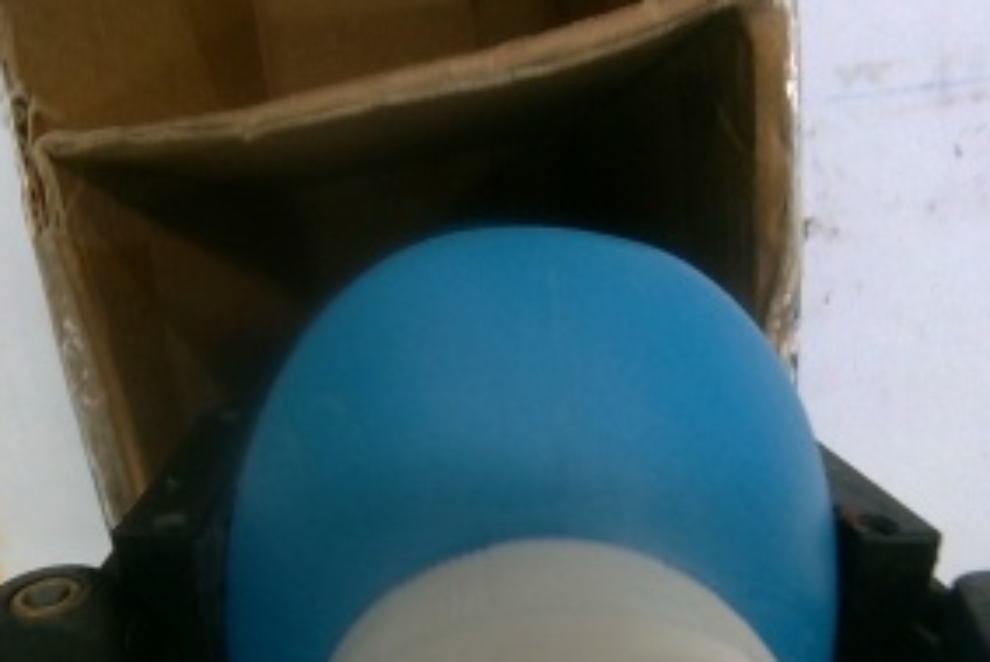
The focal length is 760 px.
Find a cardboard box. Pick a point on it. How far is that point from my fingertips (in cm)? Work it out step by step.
Where the fingertips would meet: at (478, 452), depth ≈ 11.4 cm
Cardboard box: at (274, 124), depth ≈ 10.0 cm
Ahead = object depth − fingertip depth = 10.0 − 11.4 = -1.4 cm
Right of the fingertips ≈ -2.8 cm
Down from the fingertips ≈ -4.4 cm
Total distance = √(ahead² + right² + down²) = √((-1.4)² + (-2.8)² + (-4.4)²) = 5.4 cm
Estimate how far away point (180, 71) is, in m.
0.165
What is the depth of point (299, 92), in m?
0.252
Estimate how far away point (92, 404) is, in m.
0.110
